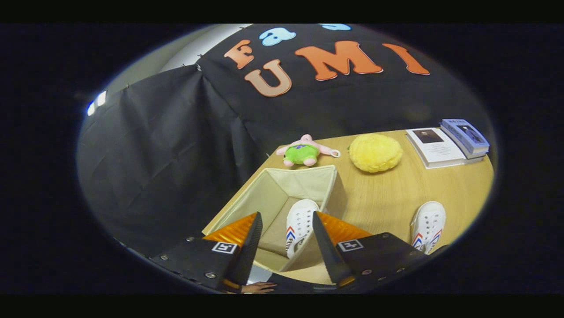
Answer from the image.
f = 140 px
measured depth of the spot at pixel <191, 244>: 3 inches
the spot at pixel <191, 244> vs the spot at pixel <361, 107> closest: the spot at pixel <191, 244>
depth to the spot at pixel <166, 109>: 20 inches
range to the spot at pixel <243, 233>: 4 inches
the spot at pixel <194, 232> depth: 27 inches
